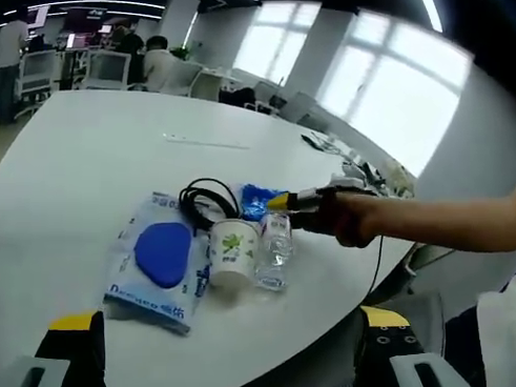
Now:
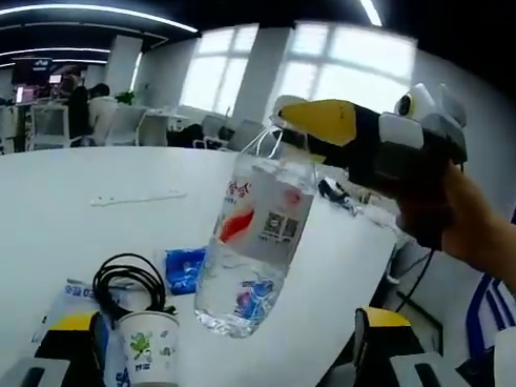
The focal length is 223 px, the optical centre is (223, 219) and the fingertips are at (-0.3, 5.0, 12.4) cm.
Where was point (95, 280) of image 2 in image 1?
[181, 194]
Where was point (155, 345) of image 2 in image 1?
[243, 245]
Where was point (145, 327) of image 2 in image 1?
[237, 231]
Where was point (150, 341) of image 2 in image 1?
[241, 241]
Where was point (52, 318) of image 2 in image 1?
[140, 221]
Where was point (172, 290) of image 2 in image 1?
[243, 216]
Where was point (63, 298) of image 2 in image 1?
[148, 206]
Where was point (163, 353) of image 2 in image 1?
[247, 254]
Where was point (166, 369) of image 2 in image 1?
[247, 266]
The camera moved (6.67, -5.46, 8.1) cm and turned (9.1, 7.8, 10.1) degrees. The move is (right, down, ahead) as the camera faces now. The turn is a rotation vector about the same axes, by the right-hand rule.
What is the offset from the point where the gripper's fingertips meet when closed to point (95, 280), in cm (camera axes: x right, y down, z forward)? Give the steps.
Match in image 1: (181, 194)
Lens distortion: too large to triangulate
Depth by eye ~ 28.2 cm
Right of the camera ~ -19.0 cm
Down from the camera ~ 9.1 cm
From the fingertips = (right, down, depth) - fingertips = (-19.0, 9.1, 28.2) - (-0.3, 5.0, 12.4) = (-18.7, 4.1, 15.8) cm
Between the fingers? no
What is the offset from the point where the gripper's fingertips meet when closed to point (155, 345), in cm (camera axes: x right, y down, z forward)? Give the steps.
Match in image 1: (243, 245)
Lens distortion: too large to triangulate
Depth by eye ~ 19.5 cm
Right of the camera ~ -7.0 cm
Down from the camera ~ 13.0 cm
From the fingertips = (right, down, depth) - fingertips = (-7.0, 13.0, 19.5) - (-0.3, 5.0, 12.4) = (-6.7, 8.0, 7.1) cm
Between the fingers? no
